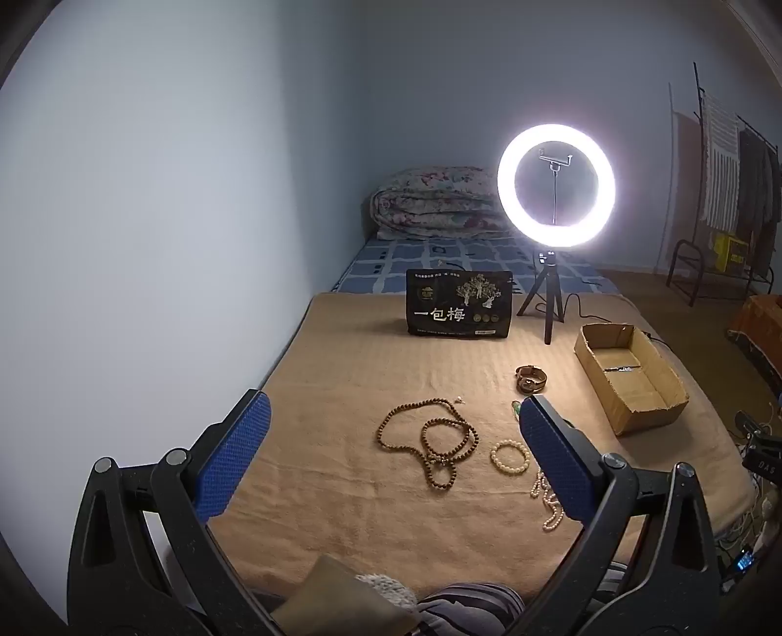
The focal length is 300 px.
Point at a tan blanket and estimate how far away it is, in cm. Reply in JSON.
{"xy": [318, 488], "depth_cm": 36.1}
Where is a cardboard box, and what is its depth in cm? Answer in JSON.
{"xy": [641, 394], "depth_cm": 42.0}
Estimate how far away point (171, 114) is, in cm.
27.0
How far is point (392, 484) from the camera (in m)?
0.368
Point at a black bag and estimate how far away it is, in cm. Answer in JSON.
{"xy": [460, 303], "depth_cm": 65.0}
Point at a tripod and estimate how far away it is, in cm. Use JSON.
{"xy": [550, 272], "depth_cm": 61.0}
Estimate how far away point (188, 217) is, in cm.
36.1
